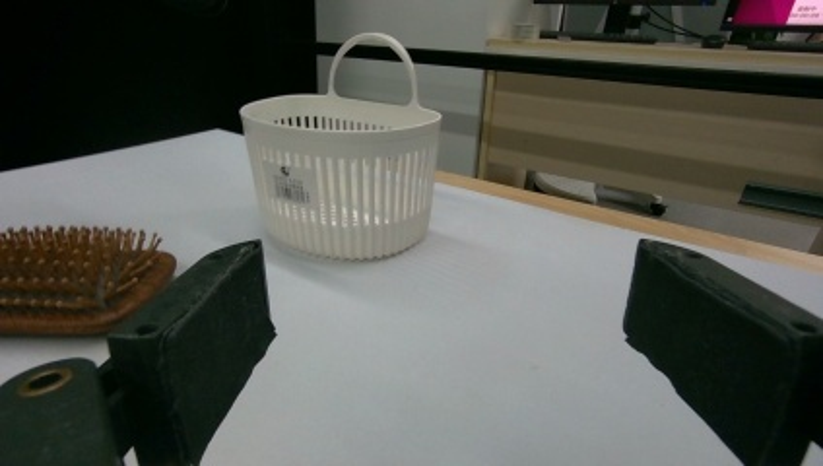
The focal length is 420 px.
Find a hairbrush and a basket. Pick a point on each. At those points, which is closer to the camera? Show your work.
Hairbrush: at (80, 274), depth: about 23.9 cm
Basket: at (340, 150), depth: about 27.7 cm
Compare the depths: 23.9 < 27.7
Closer: hairbrush
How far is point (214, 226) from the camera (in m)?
0.37
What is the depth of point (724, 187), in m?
1.21
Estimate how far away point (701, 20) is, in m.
1.54
